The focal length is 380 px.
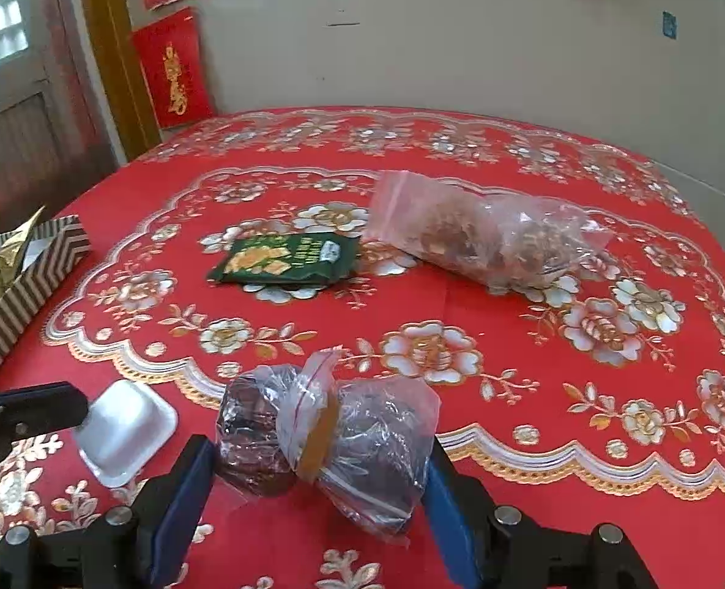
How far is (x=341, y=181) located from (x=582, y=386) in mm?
272

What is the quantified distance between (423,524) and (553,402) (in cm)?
8.8

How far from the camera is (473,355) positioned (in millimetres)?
186

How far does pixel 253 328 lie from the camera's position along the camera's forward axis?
20.4cm

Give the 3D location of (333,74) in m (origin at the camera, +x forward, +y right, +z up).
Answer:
(0.588, -0.039, 0.392)

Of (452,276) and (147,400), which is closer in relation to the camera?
(147,400)

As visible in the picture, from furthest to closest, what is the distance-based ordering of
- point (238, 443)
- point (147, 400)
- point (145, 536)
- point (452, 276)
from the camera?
point (452, 276)
point (147, 400)
point (238, 443)
point (145, 536)

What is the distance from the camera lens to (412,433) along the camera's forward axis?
0.10 metres

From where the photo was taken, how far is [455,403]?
16.5cm

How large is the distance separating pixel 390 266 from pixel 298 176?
17.8 centimetres

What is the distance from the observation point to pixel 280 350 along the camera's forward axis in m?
0.19

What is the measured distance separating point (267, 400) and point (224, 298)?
0.423 feet

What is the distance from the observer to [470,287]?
22.7 cm

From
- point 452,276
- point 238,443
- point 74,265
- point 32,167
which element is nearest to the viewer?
point 238,443

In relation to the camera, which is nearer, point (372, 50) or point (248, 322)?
point (248, 322)

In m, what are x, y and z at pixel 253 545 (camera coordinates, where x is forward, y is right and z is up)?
(0.115, -0.039, -0.094)

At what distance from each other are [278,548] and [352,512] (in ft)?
0.15

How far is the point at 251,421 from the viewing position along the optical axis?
110 mm

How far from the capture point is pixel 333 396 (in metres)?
0.10

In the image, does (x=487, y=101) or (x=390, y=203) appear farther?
(x=487, y=101)

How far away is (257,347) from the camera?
194 mm

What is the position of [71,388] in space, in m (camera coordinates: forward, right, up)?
(0.127, -0.129, -0.039)

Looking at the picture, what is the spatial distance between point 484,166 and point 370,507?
37.4cm
